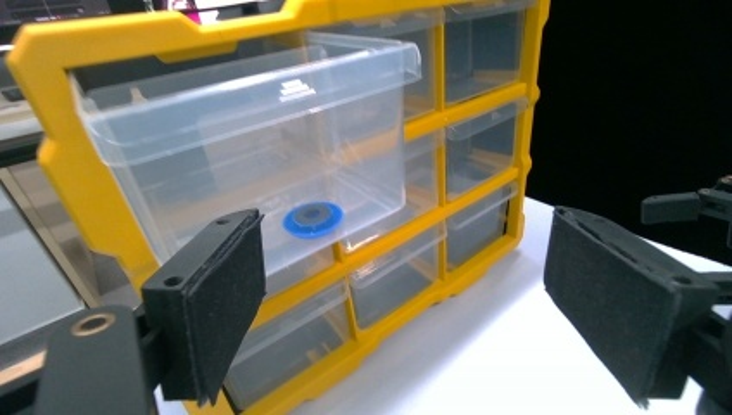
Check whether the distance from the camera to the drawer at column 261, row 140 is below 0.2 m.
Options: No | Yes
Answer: Yes
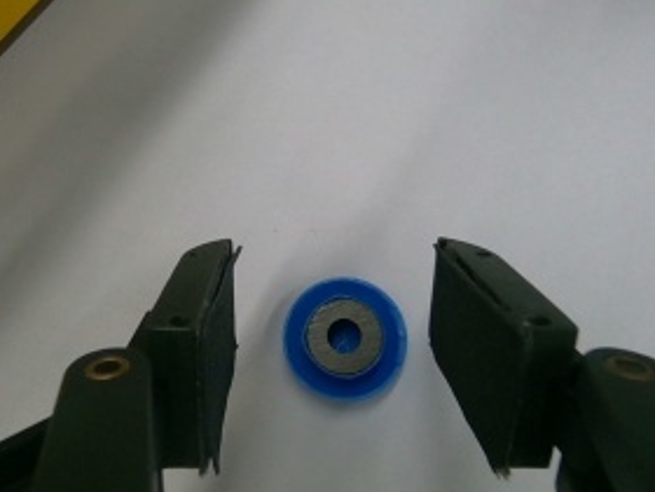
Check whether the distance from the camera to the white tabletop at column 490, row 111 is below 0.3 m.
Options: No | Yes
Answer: Yes
